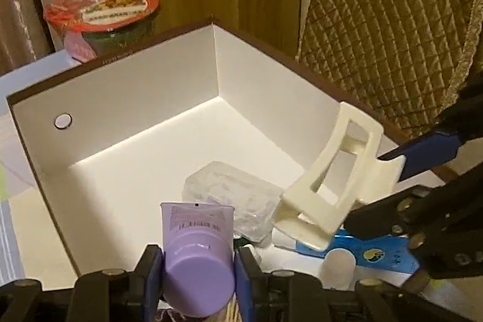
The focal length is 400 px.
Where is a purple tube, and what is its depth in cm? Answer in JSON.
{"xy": [196, 232], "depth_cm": 14.8}
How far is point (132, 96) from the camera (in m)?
0.437
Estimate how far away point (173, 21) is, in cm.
77.9
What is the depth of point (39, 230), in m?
0.384
